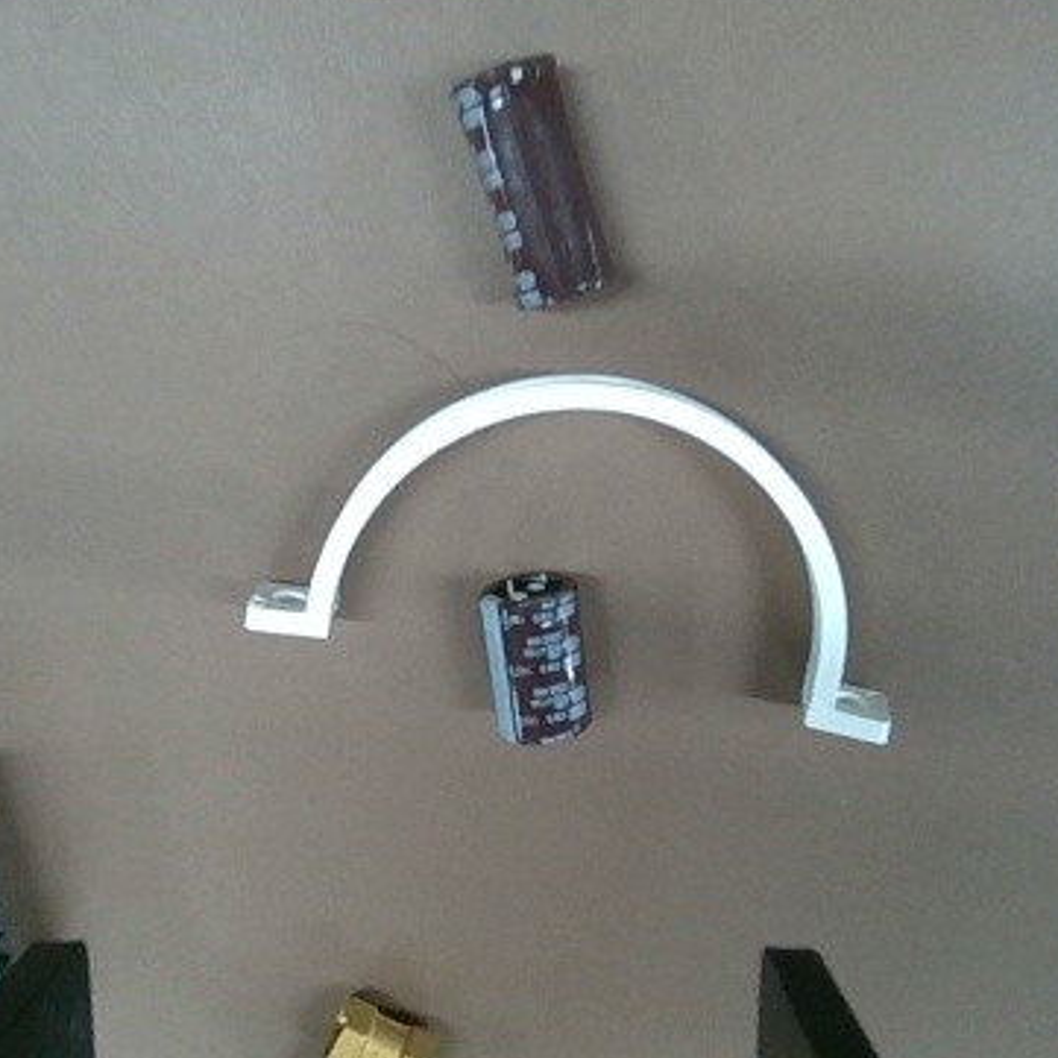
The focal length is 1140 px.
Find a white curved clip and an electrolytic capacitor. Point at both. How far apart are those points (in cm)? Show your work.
White curved clip: pixel (300, 611), depth: about 34.1 cm
Electrolytic capacitor: pixel (517, 118), depth: about 29.2 cm
Difference in the image plane: about 14.3 cm
Depth difference = 34.1 - 29.2 = 4.9 cm
Straight-line distance = sqrt(difference in the image plane^2 + depth difference^2) = sqrt(14.3^2 + 4.9^2) = 15.1 cm
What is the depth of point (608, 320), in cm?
33.3
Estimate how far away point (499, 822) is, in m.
0.387
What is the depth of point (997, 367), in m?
0.331
